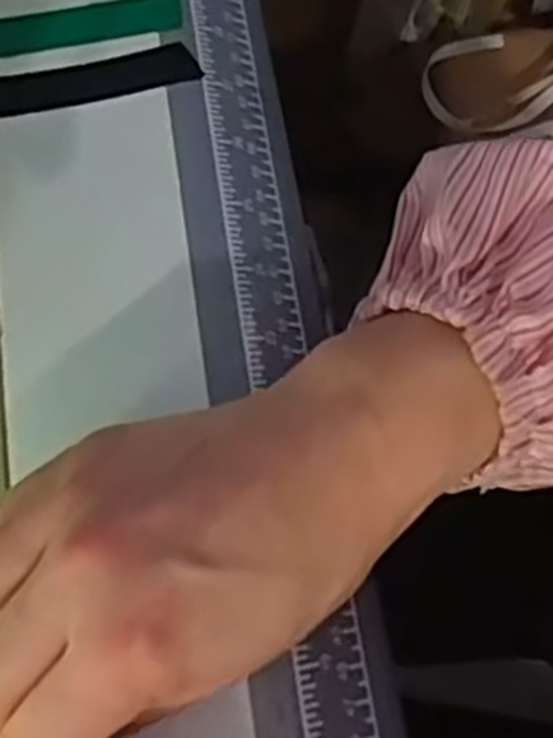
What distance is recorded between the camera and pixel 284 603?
0.252 m

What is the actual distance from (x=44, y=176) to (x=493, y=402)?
0.178 meters

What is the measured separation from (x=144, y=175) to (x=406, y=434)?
142 millimetres

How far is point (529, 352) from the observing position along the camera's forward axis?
267mm

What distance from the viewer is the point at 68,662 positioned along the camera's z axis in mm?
248

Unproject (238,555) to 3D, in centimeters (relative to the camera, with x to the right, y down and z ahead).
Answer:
(-0.9, 4.4, 24.8)

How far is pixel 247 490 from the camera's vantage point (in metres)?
0.255

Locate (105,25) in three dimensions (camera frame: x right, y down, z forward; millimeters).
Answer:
(-66, -131, 357)

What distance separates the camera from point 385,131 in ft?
2.680

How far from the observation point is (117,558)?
0.790 feet

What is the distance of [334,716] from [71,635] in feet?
0.302

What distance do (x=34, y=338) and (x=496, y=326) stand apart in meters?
0.154

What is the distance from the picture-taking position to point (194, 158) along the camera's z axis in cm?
34.2

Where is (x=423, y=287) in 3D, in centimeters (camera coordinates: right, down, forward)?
(4.4, -2.4, 28.4)

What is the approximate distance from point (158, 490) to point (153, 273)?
0.328 feet

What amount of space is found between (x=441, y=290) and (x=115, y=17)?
6.93 inches

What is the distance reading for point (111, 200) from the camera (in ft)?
1.111

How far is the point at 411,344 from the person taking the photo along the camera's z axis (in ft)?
0.902
